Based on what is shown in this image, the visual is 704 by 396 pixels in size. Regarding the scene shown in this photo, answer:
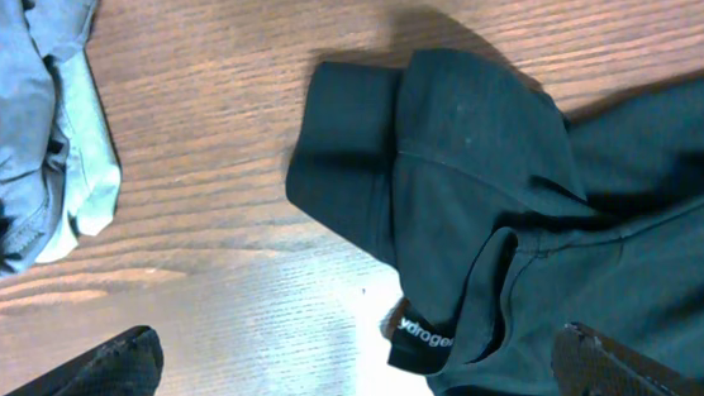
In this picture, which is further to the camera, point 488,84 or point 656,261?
point 656,261

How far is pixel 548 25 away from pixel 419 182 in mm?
146

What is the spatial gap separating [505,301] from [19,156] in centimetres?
30.8

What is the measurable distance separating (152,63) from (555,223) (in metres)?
0.29

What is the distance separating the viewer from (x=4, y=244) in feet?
0.82

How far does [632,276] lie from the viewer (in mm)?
296

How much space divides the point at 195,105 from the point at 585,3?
0.27 metres

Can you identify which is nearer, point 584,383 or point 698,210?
point 584,383

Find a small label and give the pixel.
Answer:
(422, 340)

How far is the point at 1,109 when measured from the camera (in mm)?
248

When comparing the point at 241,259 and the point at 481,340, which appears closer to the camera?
the point at 481,340

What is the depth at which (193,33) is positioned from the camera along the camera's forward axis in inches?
10.88

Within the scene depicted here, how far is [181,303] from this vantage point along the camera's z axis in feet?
0.99

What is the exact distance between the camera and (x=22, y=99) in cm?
25.3

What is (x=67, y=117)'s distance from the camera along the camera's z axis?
270mm

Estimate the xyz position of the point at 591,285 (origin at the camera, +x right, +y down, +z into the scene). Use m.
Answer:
(0.175, 0.064, 0.294)

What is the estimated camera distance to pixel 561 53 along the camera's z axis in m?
0.28

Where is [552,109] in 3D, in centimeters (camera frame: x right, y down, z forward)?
(13.0, -5.7, 26.4)
